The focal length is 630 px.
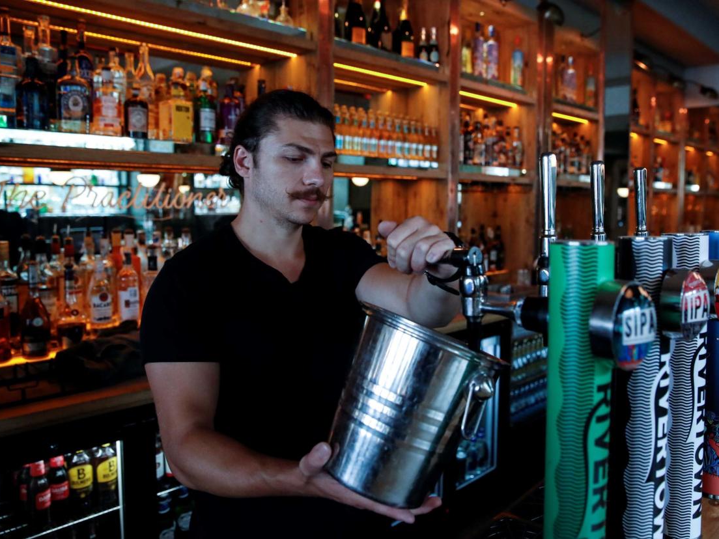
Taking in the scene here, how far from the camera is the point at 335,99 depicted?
324 cm

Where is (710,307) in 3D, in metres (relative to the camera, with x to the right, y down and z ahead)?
(0.41, 0.04, 0.72)

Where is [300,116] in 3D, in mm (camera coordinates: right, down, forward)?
(-127, -330, 1357)

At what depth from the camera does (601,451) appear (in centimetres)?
56

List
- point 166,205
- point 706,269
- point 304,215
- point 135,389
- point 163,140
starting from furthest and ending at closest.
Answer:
point 166,205, point 163,140, point 135,389, point 304,215, point 706,269

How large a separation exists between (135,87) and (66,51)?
9.4 inches

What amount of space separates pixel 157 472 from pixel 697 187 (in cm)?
634

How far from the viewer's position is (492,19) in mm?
3657

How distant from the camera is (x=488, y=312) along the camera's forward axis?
661 millimetres

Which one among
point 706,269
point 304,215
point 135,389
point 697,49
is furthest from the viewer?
point 697,49

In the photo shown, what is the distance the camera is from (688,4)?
186 inches

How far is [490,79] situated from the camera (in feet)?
11.2

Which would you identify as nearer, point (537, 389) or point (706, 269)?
point (706, 269)

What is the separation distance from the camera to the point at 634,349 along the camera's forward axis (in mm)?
528

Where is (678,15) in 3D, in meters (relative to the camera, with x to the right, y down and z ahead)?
(2.36, -1.88, 4.59)

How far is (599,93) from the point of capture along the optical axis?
14.3 ft

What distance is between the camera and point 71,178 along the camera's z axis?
7.52ft

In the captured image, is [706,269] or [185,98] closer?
[706,269]

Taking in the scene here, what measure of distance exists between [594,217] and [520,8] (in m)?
3.17

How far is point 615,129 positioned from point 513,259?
4.63 feet

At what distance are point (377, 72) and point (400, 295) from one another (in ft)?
5.98

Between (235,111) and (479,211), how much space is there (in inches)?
83.5

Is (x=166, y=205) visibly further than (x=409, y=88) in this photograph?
No
